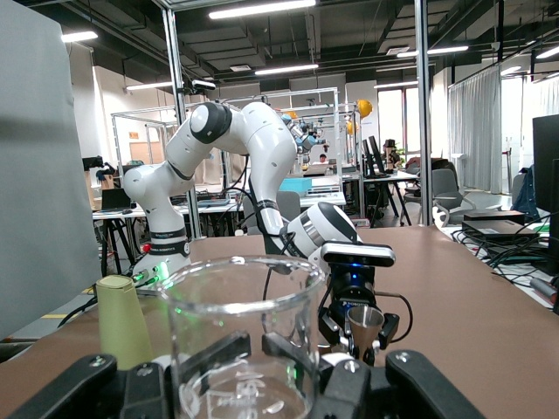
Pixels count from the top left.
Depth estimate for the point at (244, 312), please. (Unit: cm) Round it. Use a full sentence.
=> The depth of the point at (244, 312) is 9 cm.
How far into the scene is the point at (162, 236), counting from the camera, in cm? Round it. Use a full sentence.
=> The estimated depth of the point at (162, 236) from the camera is 105 cm.
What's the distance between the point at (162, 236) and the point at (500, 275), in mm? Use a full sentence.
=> A string stretched from the point at (162, 236) to the point at (500, 275) would measure 1004 mm.
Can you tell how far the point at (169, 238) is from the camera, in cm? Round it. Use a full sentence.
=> The camera sees the point at (169, 238) at a depth of 106 cm.
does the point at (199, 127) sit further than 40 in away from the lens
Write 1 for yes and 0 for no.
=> 0
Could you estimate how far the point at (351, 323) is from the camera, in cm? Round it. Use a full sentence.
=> The camera is separated from the point at (351, 323) by 48 cm.
